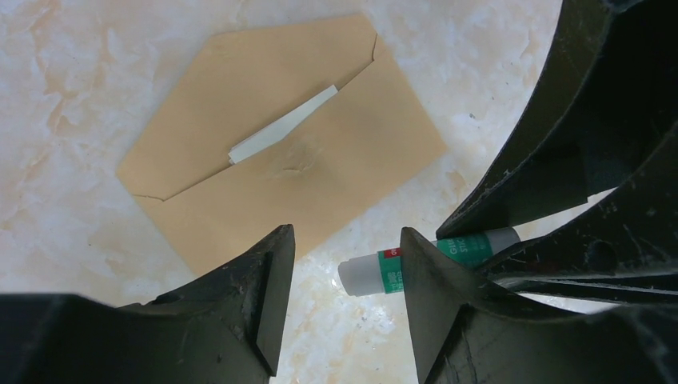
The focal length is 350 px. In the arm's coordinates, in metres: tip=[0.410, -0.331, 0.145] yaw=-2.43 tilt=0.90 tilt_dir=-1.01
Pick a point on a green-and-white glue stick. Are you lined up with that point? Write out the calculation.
Green-and-white glue stick: pixel (370, 274)
Where the gripper would land if lowered straight down: (315, 219)
Offset right in the picture ≈ 0.012 m
Offset up in the picture ≈ -0.017 m
Picture right, in the arm's axes = (cos(yaw), sin(yaw)) = (cos(-2.43), sin(-2.43)) = (-0.757, -0.653)
Picture up, in the arm's axes = (-sin(yaw), cos(yaw)) = (0.653, -0.757)
Move = offset right * picture right + offset up * picture up = 0.012 * (-0.757, -0.653) + (-0.017) * (0.653, -0.757) = (-0.020, 0.005) m
New position = tip + move = (0.410, -0.331) + (-0.020, 0.005) = (0.390, -0.326) m
Distance to move = sqrt((-0.020)^2 + 0.005^2) = 0.021 m
Lined up (within 0.02 m)? 0.021 >= 0.02, so no
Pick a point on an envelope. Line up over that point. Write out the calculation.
Envelope: pixel (363, 144)
Where the gripper would land if lowered straight down: (315, 219)
Offset right in the picture ≈ 0.037 m
Offset up in the picture ≈ 0.060 m
Picture right, in the arm's axes = (cos(yaw), sin(yaw)) = (cos(-2.43), sin(-2.43)) = (-0.757, -0.653)
Picture up, in the arm's axes = (-sin(yaw), cos(yaw)) = (0.653, -0.757)
Move = offset right * picture right + offset up * picture up = 0.037 * (-0.757, -0.653) + 0.060 * (0.653, -0.757) = (0.011, -0.070) m
New position = tip + move = (0.410, -0.331) + (0.011, -0.070) = (0.421, -0.401) m
Distance to move = sqrt(0.011^2 + (-0.070)^2) = 0.071 m
Lined up to begin with (within 0.02 m)? 0.071 >= 0.02, so no
